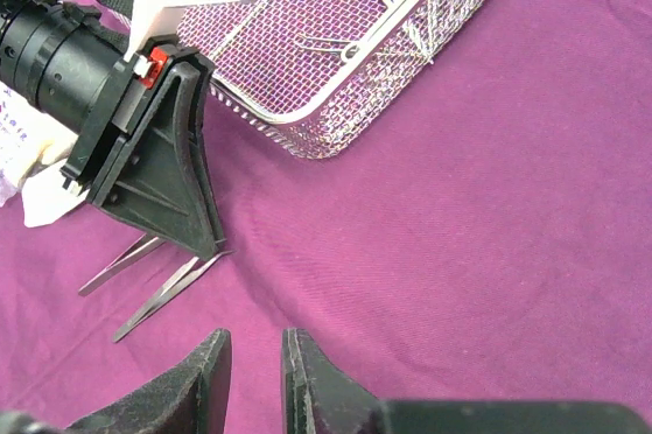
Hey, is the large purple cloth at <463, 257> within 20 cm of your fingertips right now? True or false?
true
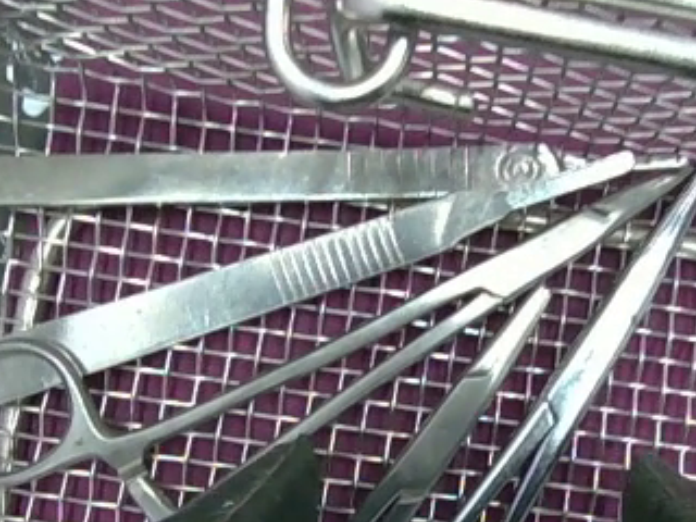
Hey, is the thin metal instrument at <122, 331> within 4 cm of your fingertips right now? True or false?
false
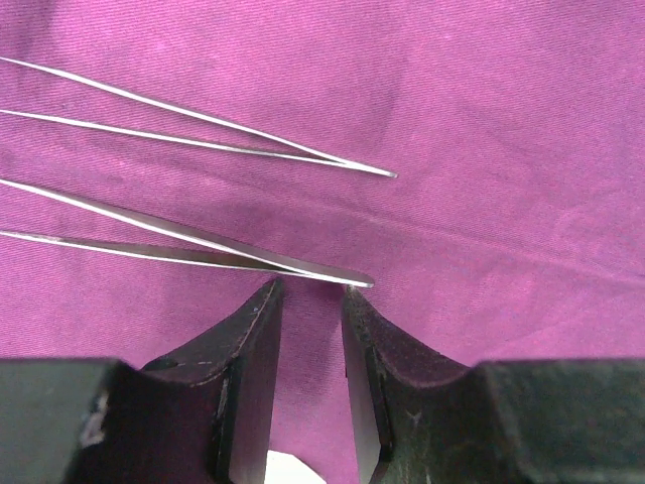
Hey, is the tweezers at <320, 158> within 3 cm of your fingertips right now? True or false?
false
